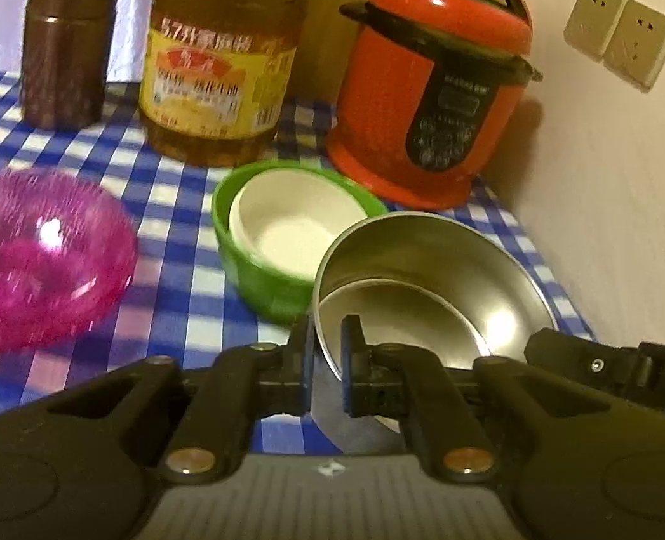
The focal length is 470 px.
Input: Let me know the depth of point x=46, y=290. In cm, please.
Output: ~31.1 centimetres
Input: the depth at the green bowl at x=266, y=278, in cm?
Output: ~31.7 centimetres
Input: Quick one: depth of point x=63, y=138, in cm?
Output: ~46.1 centimetres
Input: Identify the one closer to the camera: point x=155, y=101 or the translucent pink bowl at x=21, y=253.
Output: the translucent pink bowl at x=21, y=253
